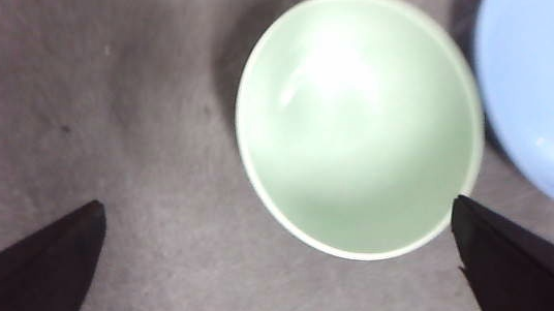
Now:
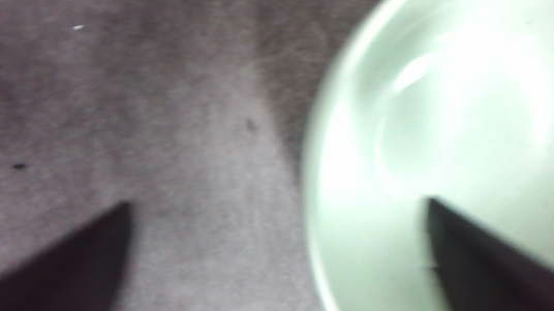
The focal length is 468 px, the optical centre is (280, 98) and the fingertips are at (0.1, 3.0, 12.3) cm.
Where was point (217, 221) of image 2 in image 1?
[186, 169]
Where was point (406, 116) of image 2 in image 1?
[297, 104]
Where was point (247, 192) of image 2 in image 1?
[205, 151]
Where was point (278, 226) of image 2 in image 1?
[224, 174]
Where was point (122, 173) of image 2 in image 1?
[128, 135]
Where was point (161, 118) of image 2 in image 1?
[153, 103]
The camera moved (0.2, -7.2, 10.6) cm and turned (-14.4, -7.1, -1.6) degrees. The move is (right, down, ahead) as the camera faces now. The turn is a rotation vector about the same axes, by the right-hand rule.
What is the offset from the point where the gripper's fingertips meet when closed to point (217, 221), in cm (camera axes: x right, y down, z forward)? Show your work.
Same point in image 1: (186, 169)
Lens distortion: small
Without the rotation = (186, 169) rotated by (14.4, 7.1, 1.6) degrees = (246, 49)
Shift in y = 49 - 221 = -172 px
Pixels from centre = 49 - 98 = -49 px
Depth = (focal length · move down - pixels from centre · move ahead) / shift = (468 · (-7.2) - (-49) · 10.6) / (-172) = (-3369.6 - (-519.4)) / (-172) = -2850.2 / (-172) = 16.6 cm
Right of the camera = (x - centre x) · depth / focal length = (217 - 280) · 16.6 / 468 = -2.2 cm
Down from the camera = (y - centre y) · depth / focal length = (221 - 98) · 16.6 / 468 = 4.4 cm
From the fingertips = (right, down, depth) - fingertips = (-2.2, 4.4, 16.6) - (0.1, 3.0, 12.3) = (-2.3, 1.4, 4.3) cm
Is that point where the fingertips would close? no
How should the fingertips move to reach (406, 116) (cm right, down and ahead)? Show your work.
Same point in image 1: (297, 104)
Lens distortion: small
Without the rotation = (297, 104) rotated by (14.4, 7.1, 1.6) degrees = (359, -15)
Shift in y = -15 - 116 = -131 px
Pixels from centre = -15 - 98 = -113 px
Depth = (focal length · move down - pixels from centre · move ahead) / shift = (468 · (-7.2) - (-113) · 10.6) / (-131) = (-3369.6 - (-1197.8)) / (-131) = -2171.8 / (-131) = 16.6 cm
Right of the camera = (x - centre x) · depth / focal length = (406 - 280) · 16.6 / 468 = 4.5 cm
Down from the camera = (y - centre y) · depth / focal length = (116 - 98) · 16.6 / 468 = 0.6 cm
From the fingertips = (right, down, depth) - fingertips = (4.5, 0.6, 16.6) - (0.1, 3.0, 12.3) = (4.4, -2.4, 4.3) cm
Is that point where the fingertips would close? no
